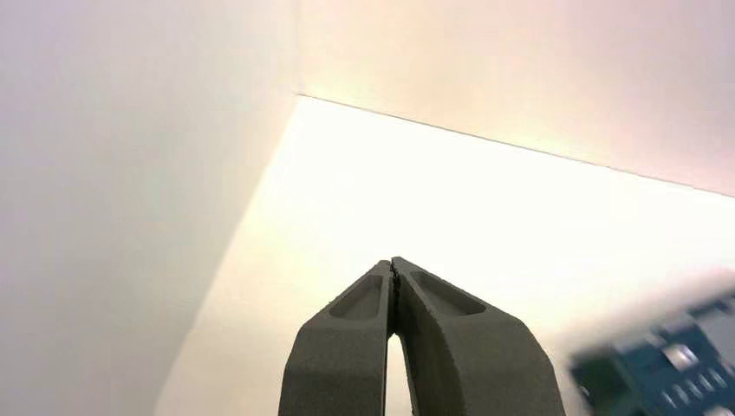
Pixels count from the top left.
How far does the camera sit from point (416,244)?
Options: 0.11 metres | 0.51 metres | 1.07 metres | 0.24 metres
0.51 metres
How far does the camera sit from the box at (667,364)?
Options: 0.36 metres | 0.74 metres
0.36 metres
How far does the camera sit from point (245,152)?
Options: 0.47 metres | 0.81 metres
0.47 metres
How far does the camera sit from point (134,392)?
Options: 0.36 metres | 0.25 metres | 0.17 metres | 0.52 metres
0.36 metres
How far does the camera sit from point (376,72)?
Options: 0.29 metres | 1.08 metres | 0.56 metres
0.56 metres
